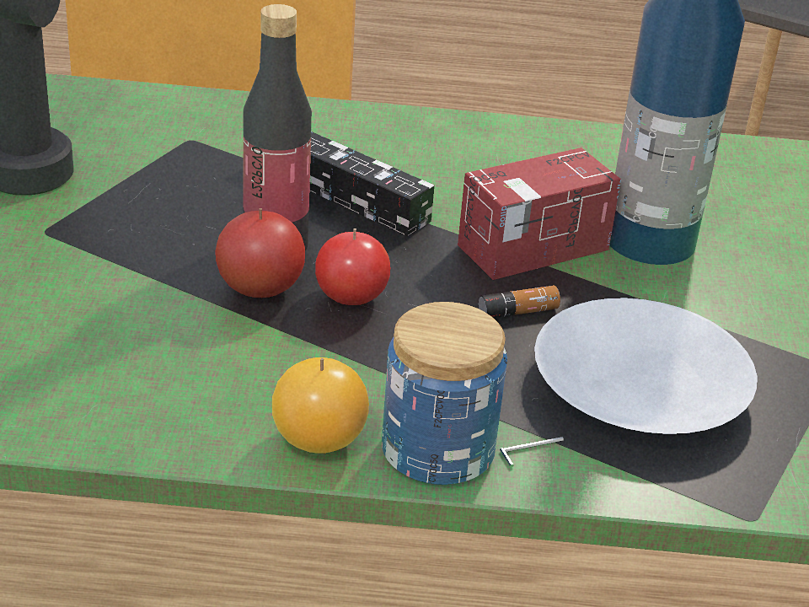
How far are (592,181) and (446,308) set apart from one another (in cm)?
30.1

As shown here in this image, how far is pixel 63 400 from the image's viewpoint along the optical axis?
109.5 cm

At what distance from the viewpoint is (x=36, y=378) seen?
1116 mm

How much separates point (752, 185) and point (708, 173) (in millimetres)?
196

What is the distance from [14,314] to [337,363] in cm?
31.4

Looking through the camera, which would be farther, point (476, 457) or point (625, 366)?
point (625, 366)

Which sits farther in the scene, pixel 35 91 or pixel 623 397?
pixel 35 91

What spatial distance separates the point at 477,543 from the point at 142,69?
104.3cm

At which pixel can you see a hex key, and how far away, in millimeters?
(527, 446), 1081 millimeters

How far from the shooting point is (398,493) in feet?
3.386

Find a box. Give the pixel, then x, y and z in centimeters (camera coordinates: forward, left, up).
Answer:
(369,186), at (132.6, 3.3, 11.1)

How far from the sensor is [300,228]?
1.268 meters

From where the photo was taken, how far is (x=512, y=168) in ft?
4.213

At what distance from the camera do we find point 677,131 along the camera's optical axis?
1233 mm

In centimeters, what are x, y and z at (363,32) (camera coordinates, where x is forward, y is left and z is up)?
(345.6, 10.1, 67.3)

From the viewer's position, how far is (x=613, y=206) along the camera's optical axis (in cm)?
129.7

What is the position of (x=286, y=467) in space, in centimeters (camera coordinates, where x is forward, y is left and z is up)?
(104.8, 8.9, -12.3)

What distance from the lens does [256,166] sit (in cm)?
122.4

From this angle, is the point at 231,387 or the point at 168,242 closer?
the point at 231,387
